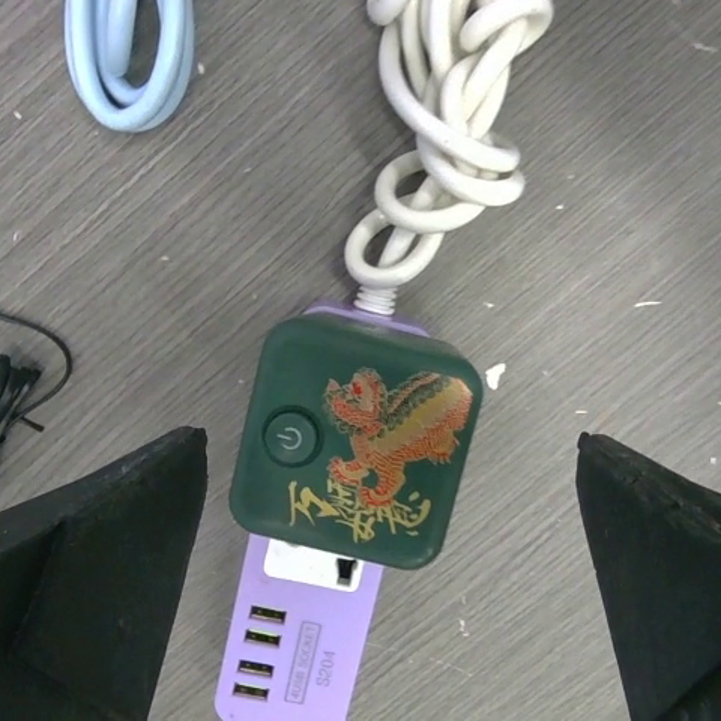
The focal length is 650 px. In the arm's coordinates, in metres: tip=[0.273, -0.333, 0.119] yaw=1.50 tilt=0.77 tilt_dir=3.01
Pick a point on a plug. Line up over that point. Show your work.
Plug: at (305, 589)
Spot straight below the gripper: (388, 432)
Error right in the image ≈ -0.027 m
Error up in the image ≈ -0.070 m
Image right, in the arm's axes = (cos(yaw), sin(yaw)) = (cos(1.50), sin(1.50)) = (0.071, 0.997)
Image up, in the arm's axes = (-sin(yaw), cos(yaw)) = (-0.997, 0.071)
Move = error right × image right + error up × image up = -0.027 × (0.071, 0.997) + (-0.070) × (-0.997, 0.071) = (0.068, -0.032) m
Target = tip + move = (0.273, -0.333) + (0.068, -0.032) = (0.341, -0.365) m
Distance to move = √(0.068² + (-0.032)²) = 0.075 m
Lined up before moving (within 0.02 m)? 0.075 ≥ 0.02, so no
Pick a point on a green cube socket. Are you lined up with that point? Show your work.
Green cube socket: at (367, 391)
Spot straight below the gripper: (388, 432)
Error right in the image ≈ -0.006 m
Error up in the image ≈ 0.011 m
Image right, in the arm's axes = (cos(yaw), sin(yaw)) = (cos(1.50), sin(1.50)) = (0.071, 0.997)
Image up, in the arm's axes = (-sin(yaw), cos(yaw)) = (-0.997, 0.071)
Move = error right × image right + error up × image up = -0.006 × (0.071, 0.997) + 0.011 × (-0.997, 0.071) = (-0.011, -0.005) m
Target = tip + move = (0.273, -0.333) + (-0.011, -0.005) = (0.262, -0.338) m
Distance to move = √((-0.011)² + (-0.005)²) = 0.012 m
Lined up (within 0.02 m)? 0.012 < 0.02, so yes
